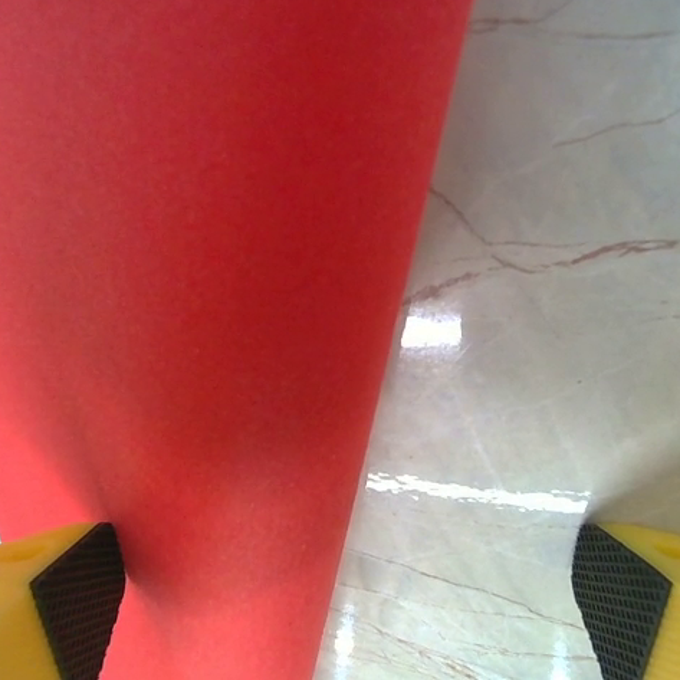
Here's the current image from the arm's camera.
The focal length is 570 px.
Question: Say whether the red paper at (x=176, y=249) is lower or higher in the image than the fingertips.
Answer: higher

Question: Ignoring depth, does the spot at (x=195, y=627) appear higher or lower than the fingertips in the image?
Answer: lower

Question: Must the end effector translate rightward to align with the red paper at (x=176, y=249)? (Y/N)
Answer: N

